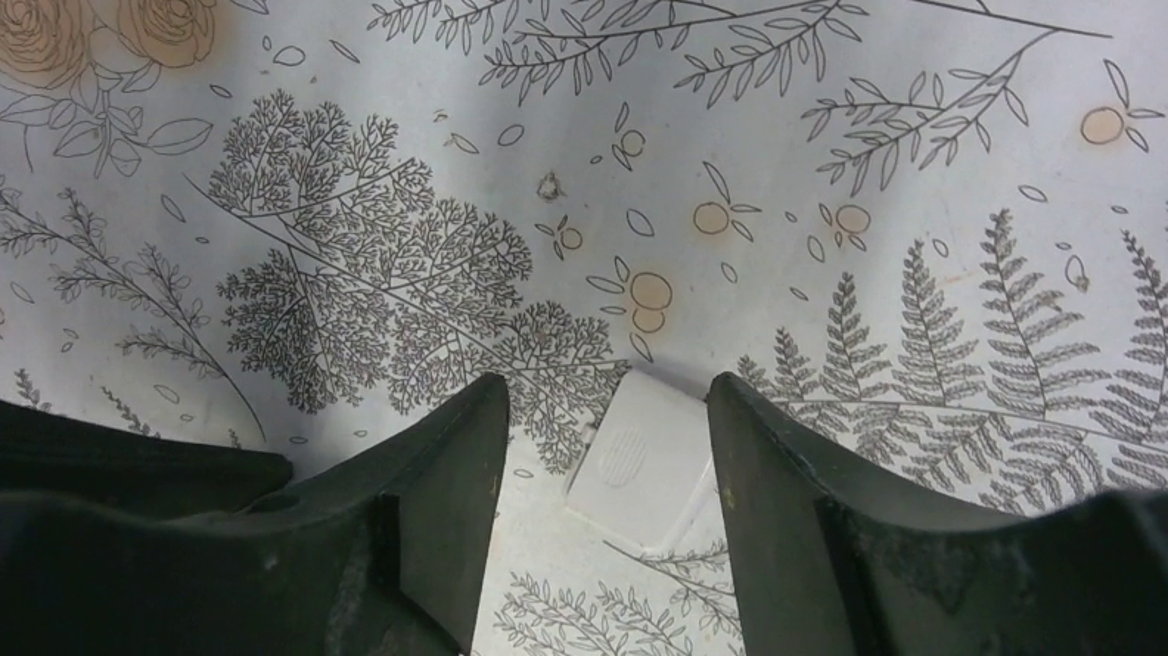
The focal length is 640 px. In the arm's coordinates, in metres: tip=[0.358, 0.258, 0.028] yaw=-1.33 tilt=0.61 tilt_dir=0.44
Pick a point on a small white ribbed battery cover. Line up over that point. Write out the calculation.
Small white ribbed battery cover: at (646, 457)
Going straight down, the gripper lands at: (619, 353)
Error right in the image ~ 0.008 m
Error up in the image ~ -0.028 m
Image right, in the arm's axes = (cos(yaw), sin(yaw)) = (cos(-1.33), sin(-1.33)) = (0.238, -0.971)
Image up, in the arm's axes = (-sin(yaw), cos(yaw)) = (0.971, 0.238)
Move = error right * image right + error up * image up = 0.008 * (0.238, -0.971) + (-0.028) * (0.971, 0.238) = (-0.025, -0.014) m
Goal = tip + move = (0.358, 0.258) + (-0.025, -0.014) = (0.333, 0.244) m
Distance to move = sqrt((-0.025)**2 + (-0.014)**2) = 0.029 m
Lined up to begin with (within 0.02 m)? 0.029 >= 0.02, so no
